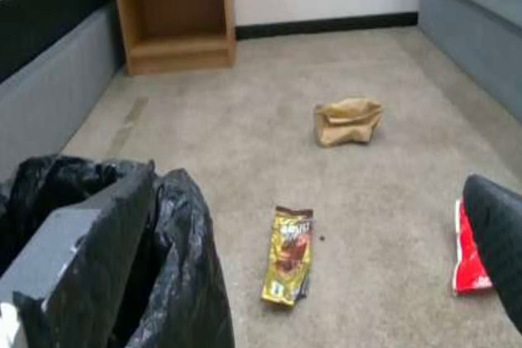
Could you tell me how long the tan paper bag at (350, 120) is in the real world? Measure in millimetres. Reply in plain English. 170 millimetres, roughly.
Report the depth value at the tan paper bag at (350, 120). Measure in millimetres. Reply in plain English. 1044 millimetres from the camera.
